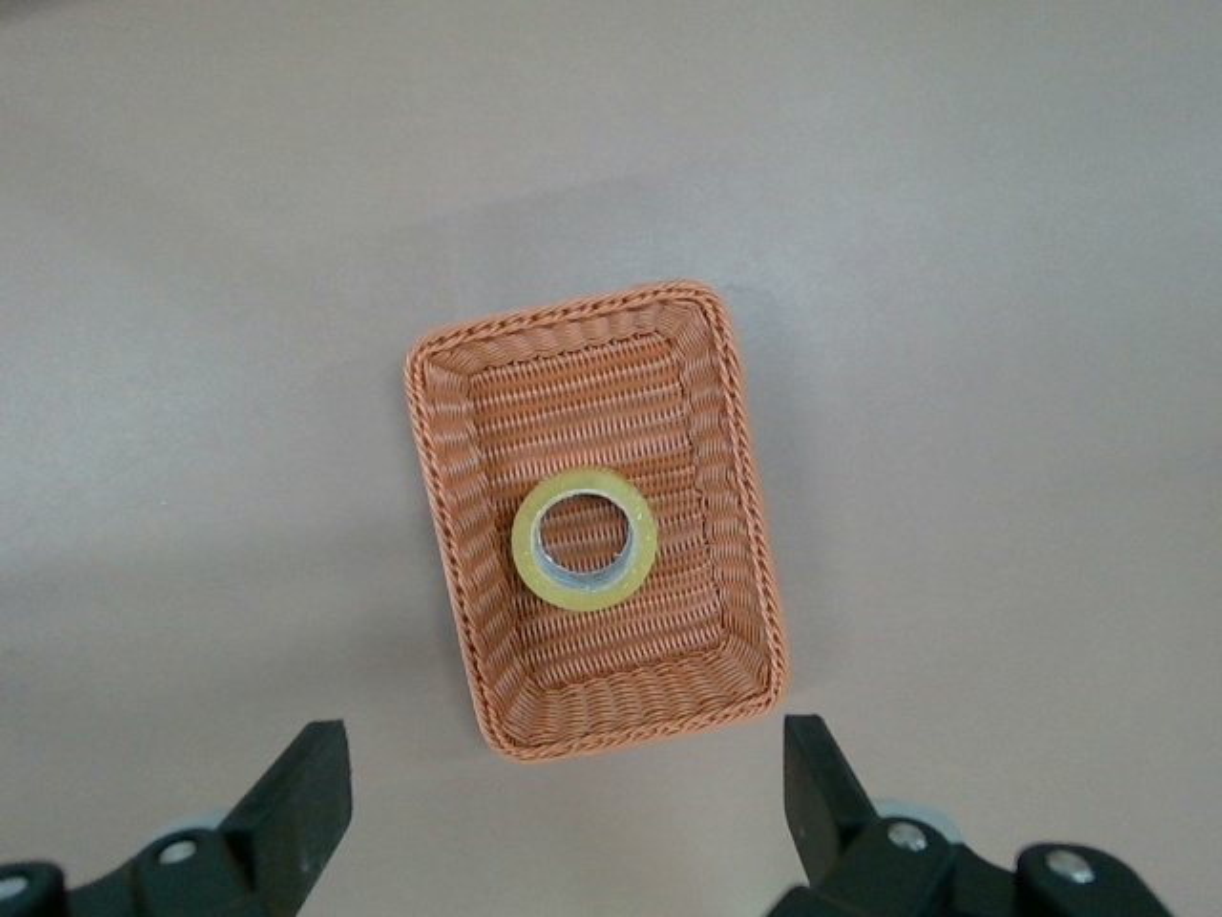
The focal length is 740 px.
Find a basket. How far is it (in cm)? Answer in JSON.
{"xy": [621, 381], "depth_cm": 59.9}
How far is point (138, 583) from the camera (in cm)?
62.2
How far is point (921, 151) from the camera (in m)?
0.59
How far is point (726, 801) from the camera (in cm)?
64.6
